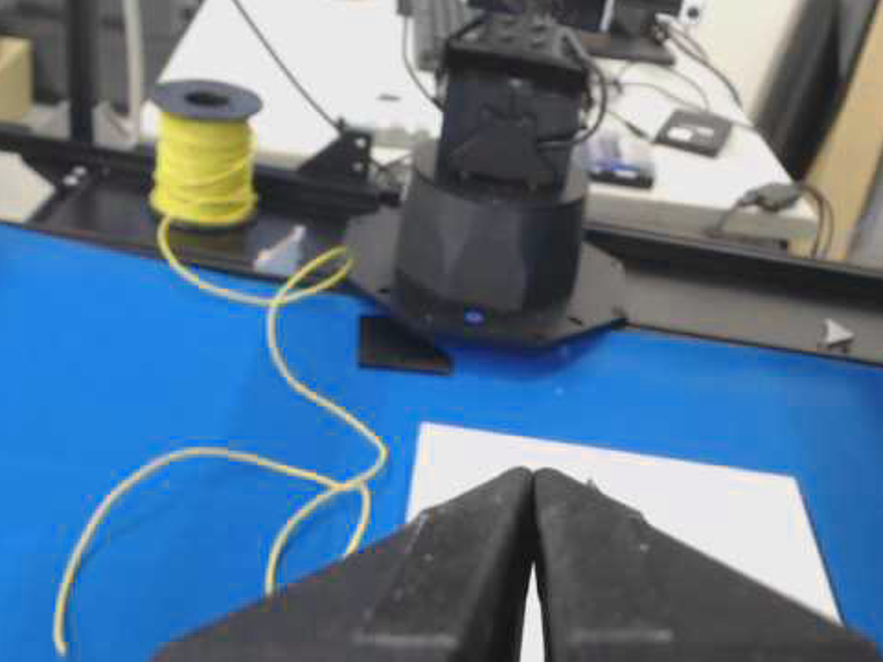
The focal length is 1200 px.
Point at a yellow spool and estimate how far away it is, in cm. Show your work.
Location: (206, 153)
Edges: (202, 230), (207, 79)
Size in the image = sqrt((207 - 202)^2 + (230 - 79)^2) = 151 px
True size ≈ 10.6 cm
Depth = focal length * true size / size in the image = 1200 * 10.6 / 151 = 84.2 cm
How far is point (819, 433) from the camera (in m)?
0.742
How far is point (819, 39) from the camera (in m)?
2.264
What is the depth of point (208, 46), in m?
1.223
